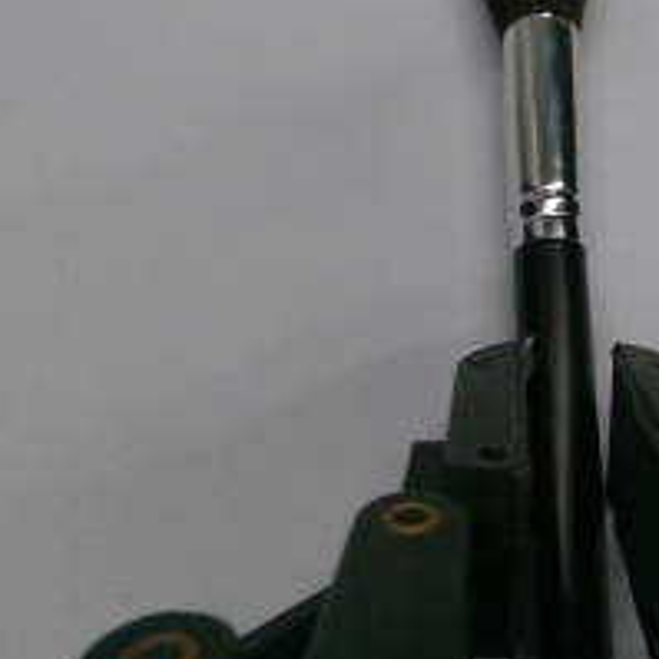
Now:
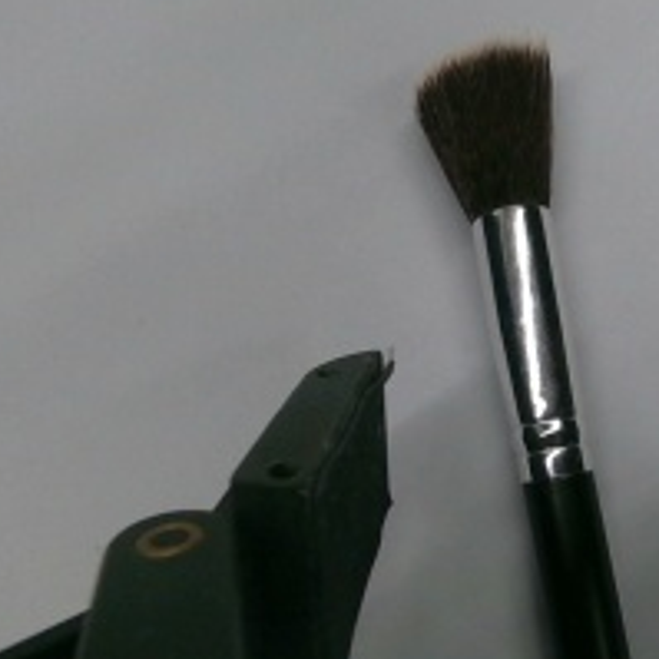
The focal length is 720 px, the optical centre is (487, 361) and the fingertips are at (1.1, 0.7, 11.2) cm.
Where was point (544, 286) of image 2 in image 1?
[564, 83]
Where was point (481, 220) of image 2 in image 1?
[513, 27]
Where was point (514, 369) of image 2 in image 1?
[523, 141]
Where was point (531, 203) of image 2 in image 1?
[563, 17]
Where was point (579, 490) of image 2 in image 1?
[568, 253]
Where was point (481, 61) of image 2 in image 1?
out of view
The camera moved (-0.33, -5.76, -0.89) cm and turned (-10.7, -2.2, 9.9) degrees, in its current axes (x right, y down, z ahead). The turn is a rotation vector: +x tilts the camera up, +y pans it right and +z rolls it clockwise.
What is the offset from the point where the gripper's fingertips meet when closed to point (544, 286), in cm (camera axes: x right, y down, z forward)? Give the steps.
In image 1: (564, 83)
Lens distortion: small
Corrected for the turn = (564, 83) rotated by (10.7, 2.2, -9.9) degrees = (535, -100)
Shift in y = -100 - 286 = -386 px
Pixels from centre = -100 - 361 = -461 px
Depth = (focal length * move down - pixels from centre * move ahead) / shift = (720 * (-5.76) - (-461) * (-0.89)) / (-386) = (-4147.2 - 410.29) / (-386) = -4557.49 / (-386) = 11.8 cm
Right of the camera = (x - centre x) * depth / focal length = (544 - 487) * 11.8 / 720 = 0.9 cm
Down from the camera = (y - centre y) * depth / focal length = (286 - 361) * 11.8 / 720 = -1.2 cm
From the fingertips = (right, down, depth) - fingertips = (0.9, -1.2, 11.8) - (1.1, 0.7, 11.2) = (-0.2, -1.9, 0.6) cm
Would the fingertips close on that exact spot? maybe
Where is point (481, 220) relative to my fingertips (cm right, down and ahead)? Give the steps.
In image 1: (513, 27)
Lens distortion: small
Corrected for the turn = (513, 27) rotated by (10.7, 2.2, -9.9) degrees = (468, -156)
Shift in y = -156 - 220 = -376 px
Pixels from centre = -156 - 361 = -517 px
Depth = (focal length * move down - pixels from centre * move ahead) / shift = (720 * (-5.76) - (-517) * (-0.89)) / (-376) = (-4147.2 - 460.13) / (-376) = -4607.33 / (-376) = 12.3 cm
Right of the camera = (x - centre x) * depth / focal length = (481 - 487) * 12.3 / 720 = -0.1 cm
Down from the camera = (y - centre y) * depth / focal length = (220 - 361) * 12.3 / 720 = -2.4 cm
From the fingertips = (right, down, depth) - fingertips = (-0.1, -2.4, 12.3) - (1.1, 0.7, 11.2) = (-1.2, -3.1, 1.1) cm
Would the fingertips close on that exact spot? no
